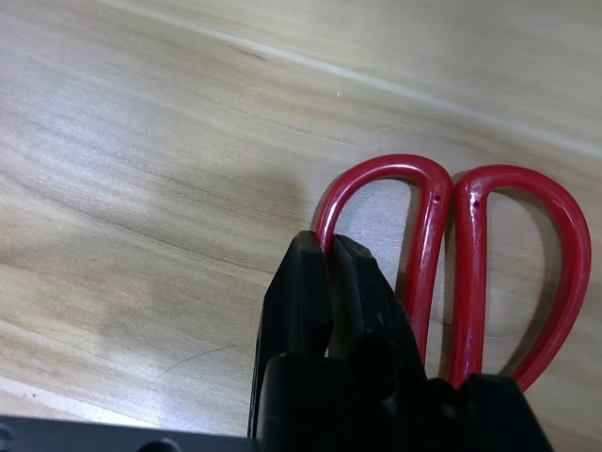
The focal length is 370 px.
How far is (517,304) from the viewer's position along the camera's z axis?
0.12m

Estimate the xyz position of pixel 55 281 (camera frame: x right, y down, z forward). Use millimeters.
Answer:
(-86, 19, 131)

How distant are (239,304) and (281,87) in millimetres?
76

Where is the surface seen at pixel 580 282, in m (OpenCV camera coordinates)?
(0.081, 0.015, 0.105)

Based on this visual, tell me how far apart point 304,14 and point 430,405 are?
0.13 meters

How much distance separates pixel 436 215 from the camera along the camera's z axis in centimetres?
11.0

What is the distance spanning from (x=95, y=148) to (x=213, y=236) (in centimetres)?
5.4

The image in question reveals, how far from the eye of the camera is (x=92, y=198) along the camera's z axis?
5.21 inches

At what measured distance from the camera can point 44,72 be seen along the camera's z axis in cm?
13.6

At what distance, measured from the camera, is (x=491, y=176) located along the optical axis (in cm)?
10.9

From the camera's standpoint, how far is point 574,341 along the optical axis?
11.6 centimetres

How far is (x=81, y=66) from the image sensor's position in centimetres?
13.5

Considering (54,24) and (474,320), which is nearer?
(474,320)

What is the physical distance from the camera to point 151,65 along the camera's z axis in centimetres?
13.3

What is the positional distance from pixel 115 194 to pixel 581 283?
0.497 ft

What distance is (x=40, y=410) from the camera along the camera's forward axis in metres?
0.13

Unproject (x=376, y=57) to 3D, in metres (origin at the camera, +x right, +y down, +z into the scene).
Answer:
(0.027, -0.058, 0.126)

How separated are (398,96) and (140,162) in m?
0.09

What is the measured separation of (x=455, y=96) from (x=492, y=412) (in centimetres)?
9.9
